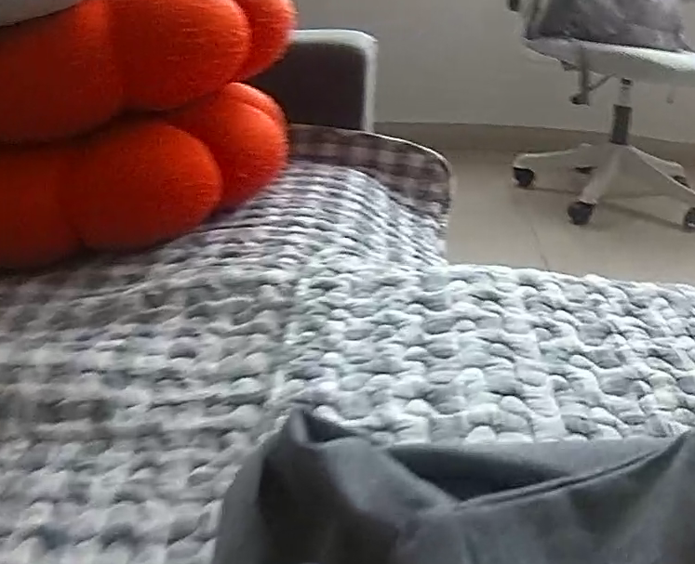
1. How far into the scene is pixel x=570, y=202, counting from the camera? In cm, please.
186.0 cm
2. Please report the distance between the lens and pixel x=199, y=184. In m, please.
0.573 m
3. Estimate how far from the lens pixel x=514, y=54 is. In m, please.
2.209 m
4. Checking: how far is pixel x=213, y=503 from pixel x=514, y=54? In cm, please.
218.2 cm
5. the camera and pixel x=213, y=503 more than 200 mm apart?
yes
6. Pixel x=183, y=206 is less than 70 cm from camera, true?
yes
